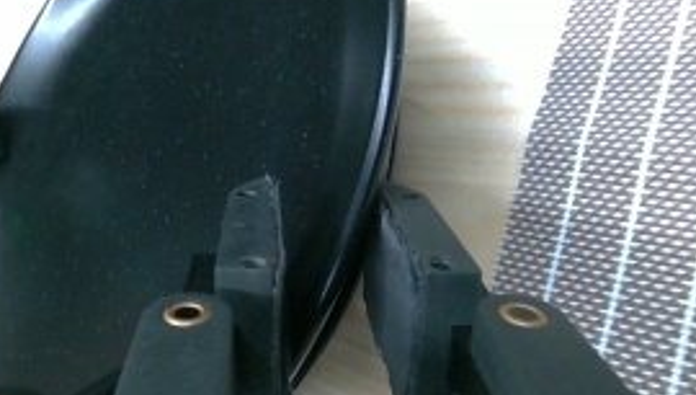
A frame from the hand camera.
Find the grey striped mat. Give the pixel, then the depth in meters.
<681, 138>, 0.127m
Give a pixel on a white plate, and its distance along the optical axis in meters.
white plate not found
Given the point at <467, 303> and the point at <550, 228>, return the one closer to the camera.
point at <467, 303>
How far is the point at <63, 318> from where the picture was taken? Measure in meters. Digits only.
0.188
Can the camera see the top plate right now?
yes
